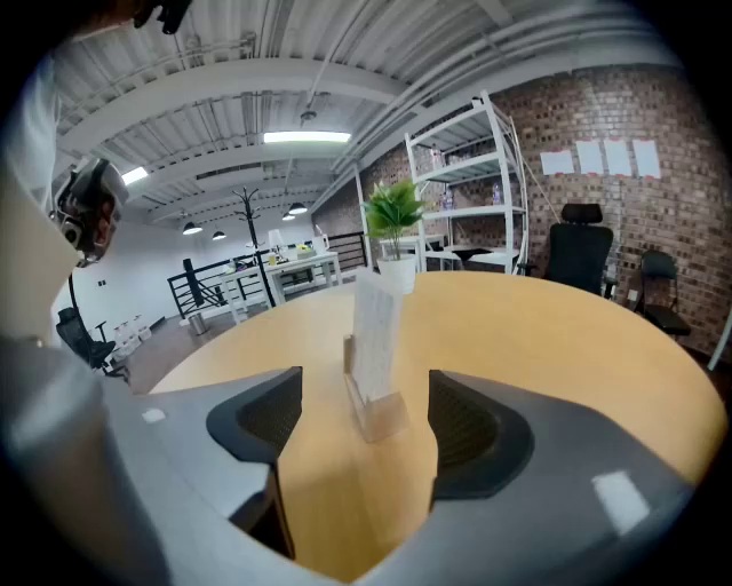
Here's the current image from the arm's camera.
1. At what distance from the camera does pixel (235, 180) appear, in cm?
284.6 cm
2. Depth check: is pixel (382, 149) in front of pixel (406, 266) from the camera's point of view? (yes/no)
no
3. I want to know how far pixel (320, 428) is from the camera. (Unit: cm)
14.5 cm
4. Find the distance between pixel (235, 180) and pixel (281, 315). (Unit: cm)
425.2 cm
5. Between pixel (395, 127) and pixel (508, 310), how far is it, in cm?
339.3 cm
6. From where this photo was taken, how far away is pixel (508, 310), in cm?
28.7 cm
